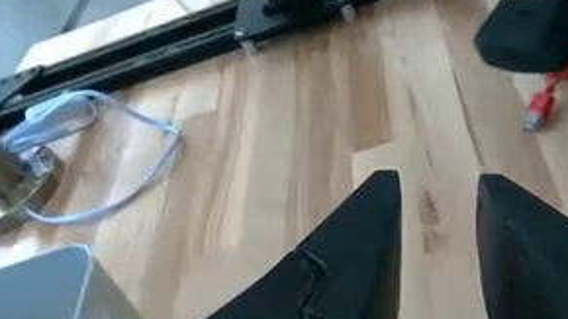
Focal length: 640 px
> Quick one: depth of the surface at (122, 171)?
60.0 cm.
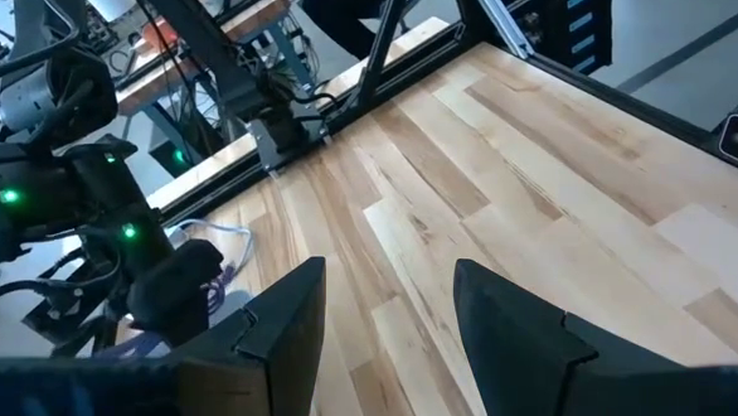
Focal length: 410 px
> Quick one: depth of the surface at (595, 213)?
40.0 cm.
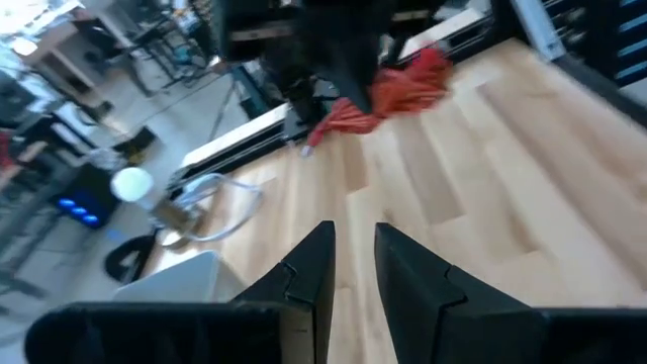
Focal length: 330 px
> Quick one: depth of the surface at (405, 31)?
30.2 cm.
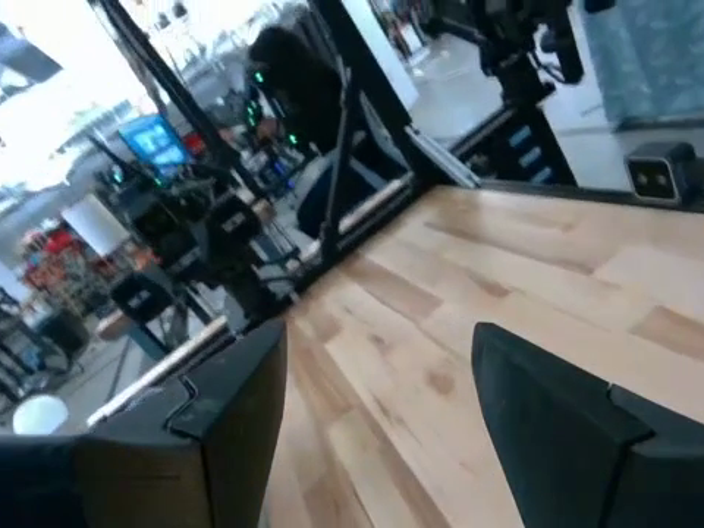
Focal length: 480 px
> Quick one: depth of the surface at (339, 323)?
62.0 cm.
